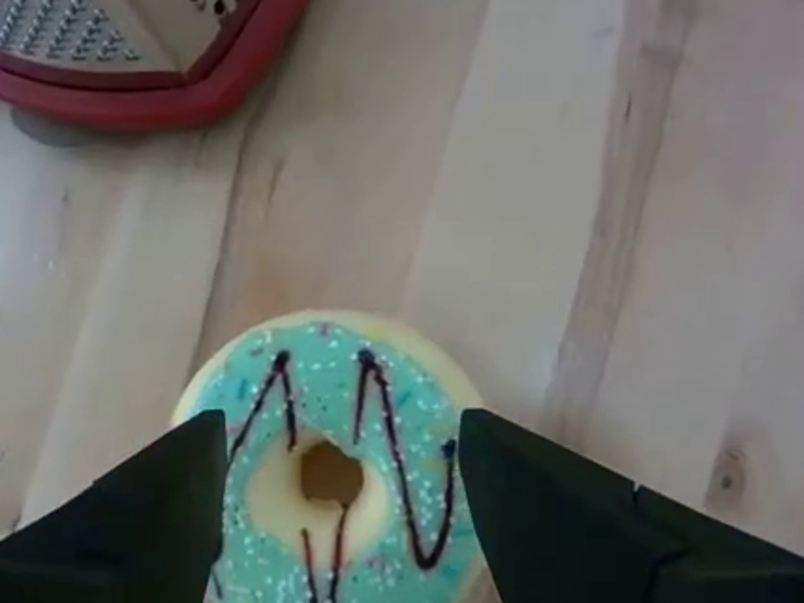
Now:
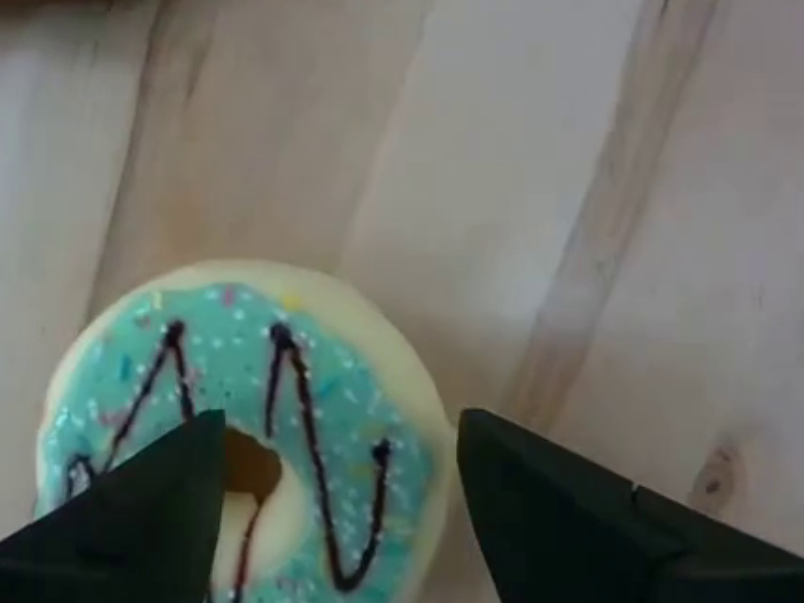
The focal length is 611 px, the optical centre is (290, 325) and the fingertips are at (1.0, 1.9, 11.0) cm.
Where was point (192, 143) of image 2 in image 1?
[276, 227]
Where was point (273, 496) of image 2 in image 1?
[361, 493]
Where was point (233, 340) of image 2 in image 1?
[329, 364]
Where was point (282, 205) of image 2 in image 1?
[351, 271]
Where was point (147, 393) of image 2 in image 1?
[259, 409]
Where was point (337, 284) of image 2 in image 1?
[400, 328]
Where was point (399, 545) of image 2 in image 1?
[467, 528]
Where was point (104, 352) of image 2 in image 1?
[225, 376]
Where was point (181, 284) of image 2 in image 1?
[284, 324]
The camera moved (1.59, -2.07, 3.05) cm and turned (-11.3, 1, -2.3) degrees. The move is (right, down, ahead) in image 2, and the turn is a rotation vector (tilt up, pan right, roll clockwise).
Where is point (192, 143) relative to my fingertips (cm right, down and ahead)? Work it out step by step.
Same point in image 1: (276, 227)
Lens distortion: small
Corrected for the turn = (276, 227) rotated by (11.3, -1, 2.3) degrees = (271, 97)
Shift in x = 271 - 192 = 79 px
Pixels from centre = 271 - 290 = -19 px
Depth = (focal length × move right - pixels from centre × move ahead) / shift = (611 × 1.59 - (-19) × 3.05) / 79 = (971.49 - (-57.95)) / 79 = 1029.44 / 79 = 13.0 cm
Right of the camera = (x - centre x) × depth / focal length = (192 - 290) × 13.0 / 611 = -2.1 cm
Down from the camera = (y - centre y) × depth / focal length = (143 - 325) × 13.0 / 611 = -3.9 cm
From the fingertips = (right, down, depth) - fingertips = (-2.1, -3.9, 13.0) - (1.0, 1.9, 11.0) = (-3.1, -5.8, 2.0) cm
Between the fingers? no
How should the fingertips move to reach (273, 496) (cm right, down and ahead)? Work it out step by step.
Same point in image 1: (361, 493)
Lens distortion: small
Corrected for the turn = (361, 493) rotated by (11.3, -1, 2.3) degrees = (344, 371)
Shift in y = 371 - 496 = -125 px
Pixels from centre = 371 - 325 = 46 px
Depth = (focal length × move down - pixels from centre × move ahead) / shift = (611 × (-2.07) - 46 × 3.05) / (-125) = (-1264.77 - 140.3) / (-125) = -1405.07 / (-125) = 11.2 cm
Right of the camera = (x - centre x) × depth / focal length = (273 - 290) × 11.2 / 611 = -0.3 cm
Down from the camera = (y - centre y) × depth / focal length = (496 - 325) × 11.2 / 611 = 3.1 cm
From the fingertips = (right, down, depth) - fingertips = (-0.3, 3.1, 11.2) - (1.0, 1.9, 11.0) = (-1.3, 1.2, 0.2) cm
Between the fingers? maybe
